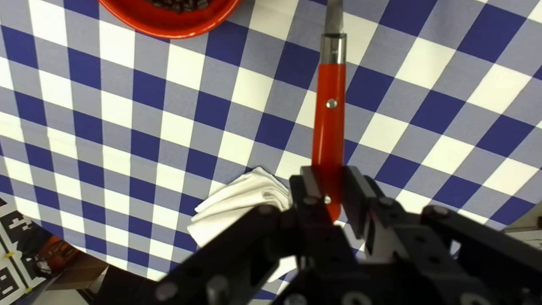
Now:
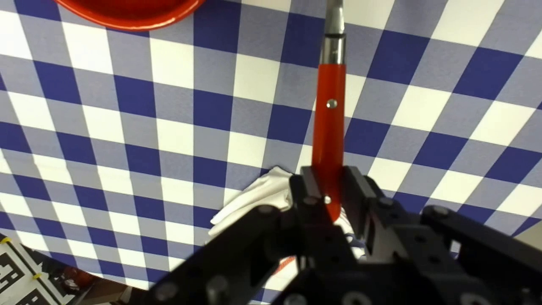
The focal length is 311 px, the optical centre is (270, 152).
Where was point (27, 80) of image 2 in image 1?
[58, 63]
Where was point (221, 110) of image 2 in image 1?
[219, 111]
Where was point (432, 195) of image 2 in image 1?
hidden
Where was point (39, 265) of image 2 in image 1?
[14, 243]
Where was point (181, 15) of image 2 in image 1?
[200, 32]
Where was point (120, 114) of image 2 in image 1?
[133, 102]
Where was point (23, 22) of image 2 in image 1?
[67, 15]
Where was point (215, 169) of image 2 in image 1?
[206, 162]
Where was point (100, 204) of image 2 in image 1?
[98, 181]
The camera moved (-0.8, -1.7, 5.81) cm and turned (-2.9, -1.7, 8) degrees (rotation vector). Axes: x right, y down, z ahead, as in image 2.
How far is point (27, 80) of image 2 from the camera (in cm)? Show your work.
In image 1: (58, 63)
Lens distortion: small
With the camera's turn undone = (58, 63) rotated by (2.9, 1.7, -8) degrees = (57, 78)
Disparity in x = 57 − 27 = 30 px
Pixels from centre = 57 − 270 = -213 px
Depth = (focal length × move right − pixels from centre × move ahead) ÷ disparity = (311 × (-0.8) − (-213) × 5.81) ÷ 30 = (-248.8 − (-1237.53)) ÷ 30 = 988.73 ÷ 30 = 33.0 cm
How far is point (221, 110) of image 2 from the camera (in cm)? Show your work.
In image 1: (219, 111)
Lens distortion: small
With the camera's turn undone = (219, 111) rotated by (2.9, 1.7, -8) degrees = (222, 102)
Disparity in y = 102 − 110 = -8 px, too small to triangulate
Depth by eye ≈ 32.4 cm
